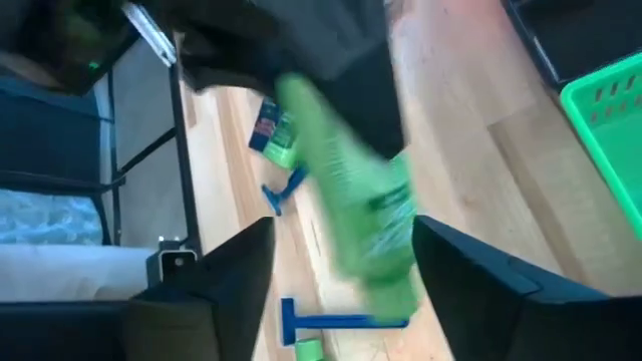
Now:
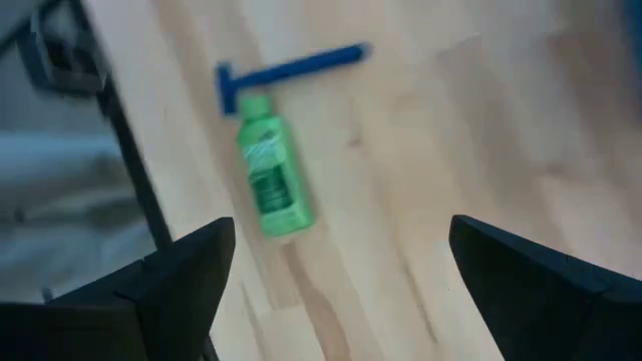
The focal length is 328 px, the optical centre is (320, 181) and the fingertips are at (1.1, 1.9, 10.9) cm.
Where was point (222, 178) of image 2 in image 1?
out of view
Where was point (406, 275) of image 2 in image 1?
out of view
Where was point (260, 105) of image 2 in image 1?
[313, 354]
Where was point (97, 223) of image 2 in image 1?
out of view
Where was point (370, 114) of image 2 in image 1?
out of view
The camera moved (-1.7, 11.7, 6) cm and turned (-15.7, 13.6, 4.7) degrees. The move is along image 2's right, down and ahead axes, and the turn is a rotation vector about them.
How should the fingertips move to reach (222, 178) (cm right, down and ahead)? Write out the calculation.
Same point in image 1: out of view, so can't triangulate
Estimated depth ~ 26.1 cm
Right of the camera = (x - centre x) * depth / focal length = (222 - 320) * 26.1 / 328 = -7.8 cm
Down from the camera = (y - centre y) * depth / focal length = (178 - 181) * 26.1 / 328 = -0.2 cm
From the fingertips = (right, down, depth) - fingertips = (-7.8, -0.2, 26.1) - (1.1, 1.9, 10.9) = (-8.9, -2.1, 15.2) cm
Between the fingers? no
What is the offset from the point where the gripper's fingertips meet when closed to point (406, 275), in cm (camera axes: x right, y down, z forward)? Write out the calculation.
Same point in image 1: out of view, so can't triangulate
Estimated depth ~ 22.5 cm
Right of the camera = (x - centre x) * depth / focal length = (406 - 320) * 22.5 / 328 = 5.9 cm
Down from the camera = (y - centre y) * depth / focal length = (275 - 181) * 22.5 / 328 = 6.4 cm
From the fingertips = (right, down, depth) - fingertips = (5.9, 6.4, 22.5) - (1.1, 1.9, 10.9) = (4.8, 4.5, 11.6) cm
Between the fingers? no
